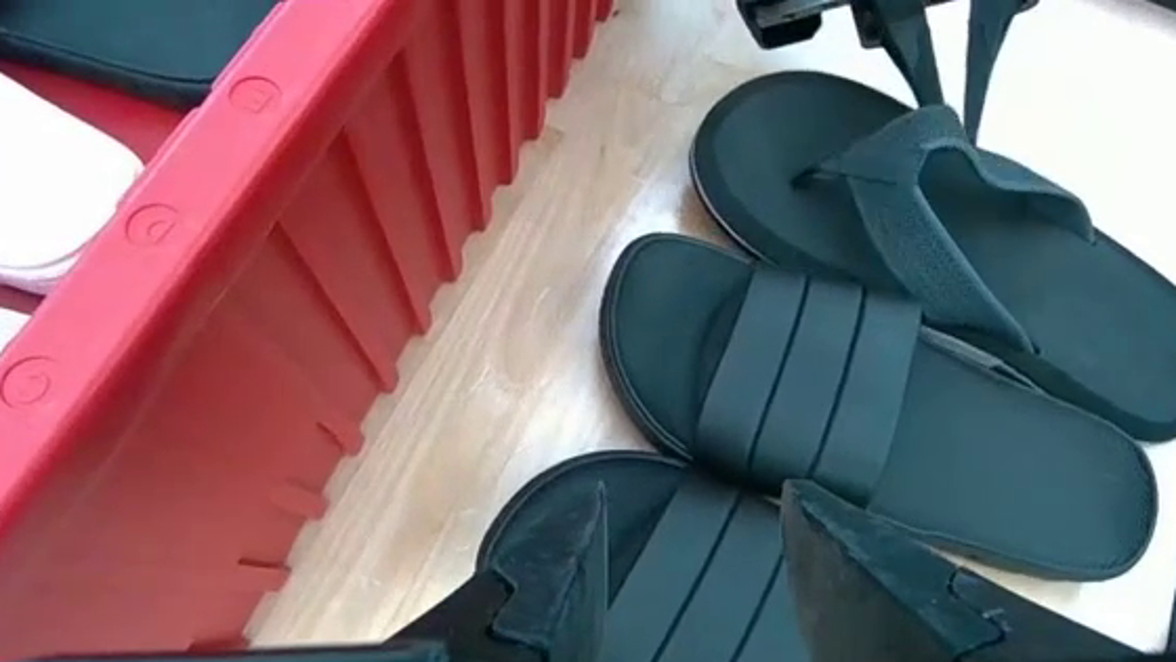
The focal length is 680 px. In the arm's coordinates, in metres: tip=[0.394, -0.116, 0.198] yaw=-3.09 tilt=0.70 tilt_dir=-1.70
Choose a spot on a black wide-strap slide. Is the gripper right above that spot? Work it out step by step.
Black wide-strap slide: pixel (150, 49)
Where the gripper would land: (588, 580)
Offset right in the image ≈ -0.216 m
Offset up in the image ≈ 0.237 m
Image right, in the arm's axes = (cos(yaw), sin(yaw)) = (cos(-3.09), sin(-3.09)) = (-0.999, -0.052)
Image up, in the arm's axes = (-sin(yaw), cos(yaw)) = (0.052, -0.999)
Move = offset right * image right + offset up * image up = -0.216 * (-0.999, -0.052) + 0.237 * (0.052, -0.999) = (0.228, -0.226) m
New position = tip + move = (0.394, -0.116) + (0.228, -0.226) = (0.622, -0.342) m
Length of the move = sqrt(0.228^2 + (-0.226)^2) = 0.321 m
Lined up (within 0.02 m)? 0.321 >= 0.02, so no
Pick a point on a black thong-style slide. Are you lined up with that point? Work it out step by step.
Black thong-style slide: pixel (830, 171)
Where the gripper would land: (588, 580)
Offset right in the image ≈ 0.108 m
Offset up in the image ≈ 0.185 m
Image right, in the arm's axes = (cos(yaw), sin(yaw)) = (cos(-3.09), sin(-3.09)) = (-0.999, -0.052)
Image up, in the arm's axes = (-sin(yaw), cos(yaw)) = (0.052, -0.999)
Move = offset right * image right + offset up * image up = 0.108 * (-0.999, -0.052) + 0.185 * (0.052, -0.999) = (-0.098, -0.190) m
New position = tip + move = (0.394, -0.116) + (-0.098, -0.190) = (0.296, -0.306) m
Length of the move = sqrt((-0.098)^2 + (-0.190)^2) = 0.214 m
Lined up (within 0.02 m)? 0.214 >= 0.02, so no
